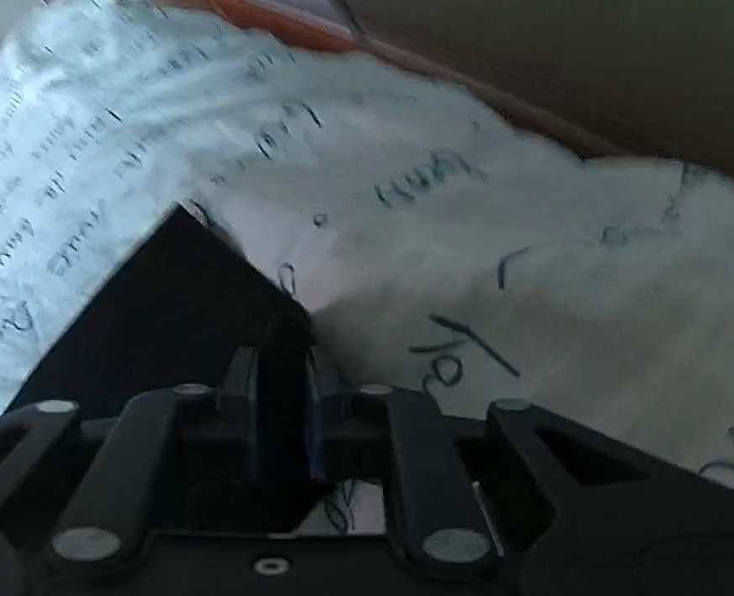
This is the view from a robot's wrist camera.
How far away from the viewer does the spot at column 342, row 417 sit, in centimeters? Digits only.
10.2

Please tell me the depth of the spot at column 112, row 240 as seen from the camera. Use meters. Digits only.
0.268

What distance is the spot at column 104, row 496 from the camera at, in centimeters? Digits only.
6.5

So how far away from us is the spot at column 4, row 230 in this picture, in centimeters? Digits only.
34.5

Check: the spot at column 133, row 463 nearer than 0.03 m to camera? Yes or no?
No.

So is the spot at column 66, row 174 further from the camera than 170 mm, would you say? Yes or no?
Yes.

